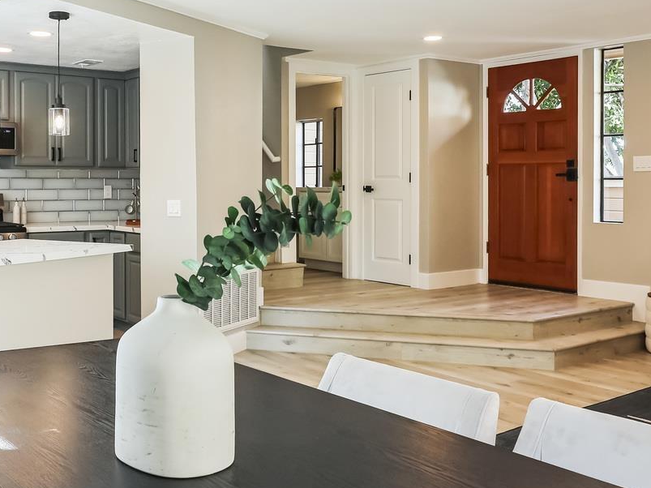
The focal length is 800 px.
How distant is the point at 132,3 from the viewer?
4.64m

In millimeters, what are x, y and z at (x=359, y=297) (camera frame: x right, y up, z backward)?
(253, -425, -6731)

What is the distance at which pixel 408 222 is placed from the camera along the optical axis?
7536 millimetres

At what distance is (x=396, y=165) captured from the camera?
7.59 m

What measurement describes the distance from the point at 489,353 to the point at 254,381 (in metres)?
4.07

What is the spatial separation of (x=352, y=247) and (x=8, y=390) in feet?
20.8

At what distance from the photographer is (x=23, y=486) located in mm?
1208

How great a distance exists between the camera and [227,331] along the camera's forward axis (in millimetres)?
5766

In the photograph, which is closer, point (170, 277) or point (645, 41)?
point (170, 277)

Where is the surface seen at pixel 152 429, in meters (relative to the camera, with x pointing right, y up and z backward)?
(-0.27, -0.29, -1.26)

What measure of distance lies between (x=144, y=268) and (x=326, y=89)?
4163 mm

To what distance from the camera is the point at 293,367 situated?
5539mm

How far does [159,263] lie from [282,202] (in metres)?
4.38

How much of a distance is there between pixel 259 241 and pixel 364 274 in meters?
6.74

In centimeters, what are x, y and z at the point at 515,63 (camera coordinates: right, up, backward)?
(172, 169, -749)

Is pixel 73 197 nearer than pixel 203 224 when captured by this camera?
No

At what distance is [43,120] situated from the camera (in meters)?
6.62

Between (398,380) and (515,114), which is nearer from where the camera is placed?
(398,380)

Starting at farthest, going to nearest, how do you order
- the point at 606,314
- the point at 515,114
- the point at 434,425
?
the point at 515,114 → the point at 606,314 → the point at 434,425

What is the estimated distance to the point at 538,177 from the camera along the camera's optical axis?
742 cm

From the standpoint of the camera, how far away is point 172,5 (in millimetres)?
4849

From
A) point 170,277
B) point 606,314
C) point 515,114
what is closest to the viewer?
point 170,277

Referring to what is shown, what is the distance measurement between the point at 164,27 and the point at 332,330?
2556mm
